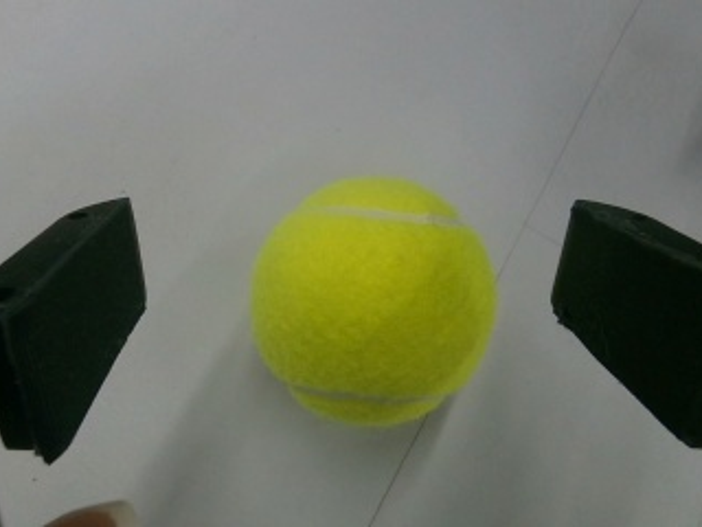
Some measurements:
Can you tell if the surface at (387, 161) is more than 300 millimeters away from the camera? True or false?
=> False
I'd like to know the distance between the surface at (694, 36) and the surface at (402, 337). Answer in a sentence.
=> The Euclidean distance from the surface at (694, 36) to the surface at (402, 337) measures 251 millimeters.
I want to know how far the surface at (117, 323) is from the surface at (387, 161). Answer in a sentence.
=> As the crow flies, the surface at (117, 323) to the surface at (387, 161) is 132 millimeters.
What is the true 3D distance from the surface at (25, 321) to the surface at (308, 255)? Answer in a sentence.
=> In the real scene, the surface at (25, 321) and the surface at (308, 255) are separated by 58 millimeters, point to point.
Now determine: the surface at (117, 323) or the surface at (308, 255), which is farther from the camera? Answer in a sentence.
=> Given the surface at (117, 323) and the surface at (308, 255), the farther one from the lens is the surface at (308, 255).
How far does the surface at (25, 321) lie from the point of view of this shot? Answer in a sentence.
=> From where the picture was taken, the surface at (25, 321) is about 60 millimeters away.
